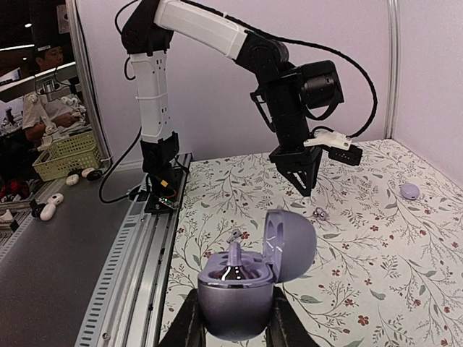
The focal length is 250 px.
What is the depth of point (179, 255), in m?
0.42
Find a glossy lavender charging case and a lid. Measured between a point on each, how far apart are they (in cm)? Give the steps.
Glossy lavender charging case: at (236, 296), depth ≈ 7.1 cm
Lid: at (292, 241), depth ≈ 8.9 cm
Gap in the image plane ≈ 2.5 cm
Depth gap = 8.9 - 7.1 = 1.8 cm
Distance = √(gap in the image plane² + depth gap²) = √(2.5² + 1.8²) = 3.1 cm
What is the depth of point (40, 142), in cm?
109.1
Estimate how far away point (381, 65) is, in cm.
68.8
